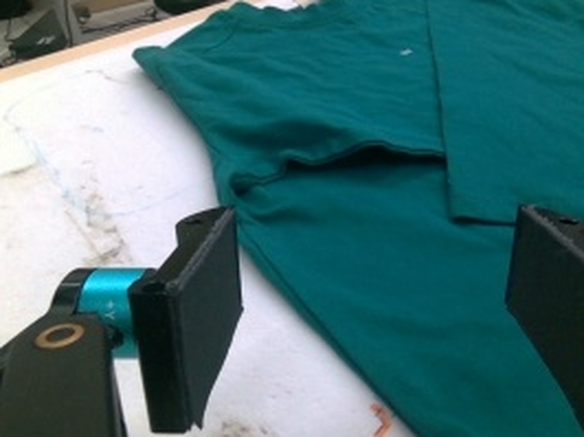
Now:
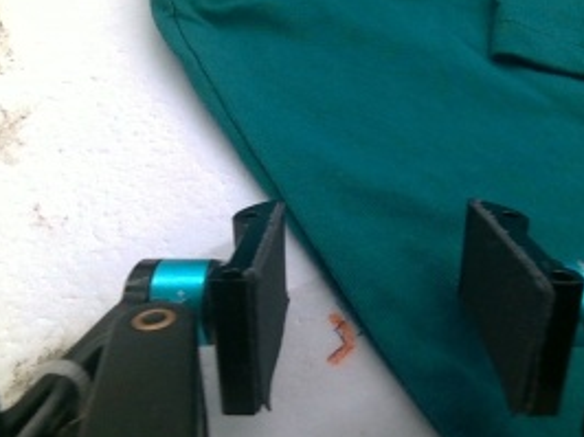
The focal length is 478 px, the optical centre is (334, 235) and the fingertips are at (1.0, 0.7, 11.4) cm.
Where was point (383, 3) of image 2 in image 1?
[373, 194]
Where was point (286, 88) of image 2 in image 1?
[318, 259]
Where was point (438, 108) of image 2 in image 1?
[421, 259]
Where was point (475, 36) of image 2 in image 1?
[438, 207]
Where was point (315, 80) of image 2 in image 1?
[336, 251]
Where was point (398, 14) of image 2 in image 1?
[384, 200]
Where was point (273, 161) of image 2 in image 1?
[318, 307]
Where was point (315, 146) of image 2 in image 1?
[344, 294]
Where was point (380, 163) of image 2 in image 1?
[390, 300]
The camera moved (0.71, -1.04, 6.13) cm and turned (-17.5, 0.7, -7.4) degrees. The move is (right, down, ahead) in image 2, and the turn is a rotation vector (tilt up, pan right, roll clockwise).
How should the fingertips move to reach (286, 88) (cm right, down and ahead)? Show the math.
Same point in image 1: (318, 259)
Lens distortion: small
Without the rotation = (318, 259) rotated by (17.5, -0.7, 7.4) degrees = (318, 108)
Parallax in x = 318 - 286 = 32 px
Pixels from centre = 318 - 334 = -16 px
Depth = (focal length * move right - pixels from centre * move ahead) / parallax = (478 * 0.71 - (-16) * 6.13) / 32 = (339.38 - (-98.08)) / 32 = 437.46 / 32 = 13.7 cm
Right of the camera = (x - centre x) * depth / focal length = (286 - 334) * 13.7 / 478 = -1.4 cm
Down from the camera = (y - centre y) * depth / focal length = (88 - 235) * 13.7 / 478 = -4.2 cm
Offset = (right, down, depth) - fingertips = (-1.4, -4.2, 13.7) - (1.0, 0.7, 11.4) = (-2.4, -4.9, 2.3) cm
Would the fingertips close on that exact spot? no
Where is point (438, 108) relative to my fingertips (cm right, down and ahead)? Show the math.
Same point in image 1: (421, 259)
Lens distortion: small
Without the rotation = (421, 259) rotated by (17.5, -0.7, 7.4) degrees = (423, 122)
Parallax in x = 423 - 438 = -15 px
Pixels from centre = 423 - 334 = 89 px
Depth = (focal length * move right - pixels from centre * move ahead) / parallax = (478 * 0.71 - 89 * 6.13) / (-15) = (339.38 - 545.57) / (-15) = -206.19 / (-15) = 13.7 cm
Right of the camera = (x - centre x) * depth / focal length = (438 - 334) * 13.7 / 478 = 3.0 cm
Down from the camera = (y - centre y) * depth / focal length = (108 - 235) * 13.7 / 478 = -3.6 cm
Offset = (right, down, depth) - fingertips = (3.0, -3.6, 13.7) - (1.0, 0.7, 11.4) = (2.0, -4.3, 2.3) cm
Would the fingertips close on that exact spot? no
